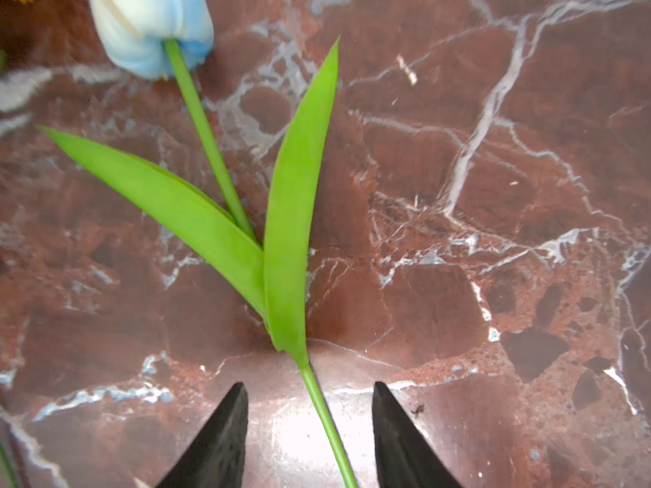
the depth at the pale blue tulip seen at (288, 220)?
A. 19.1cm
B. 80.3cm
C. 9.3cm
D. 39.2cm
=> C
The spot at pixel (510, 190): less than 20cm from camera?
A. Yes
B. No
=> A
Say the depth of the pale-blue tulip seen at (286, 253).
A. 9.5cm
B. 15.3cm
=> A
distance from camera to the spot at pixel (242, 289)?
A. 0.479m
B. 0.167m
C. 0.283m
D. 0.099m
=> D
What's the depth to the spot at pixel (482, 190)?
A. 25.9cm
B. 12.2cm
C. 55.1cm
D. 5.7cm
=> B
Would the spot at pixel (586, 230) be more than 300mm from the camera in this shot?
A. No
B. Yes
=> A
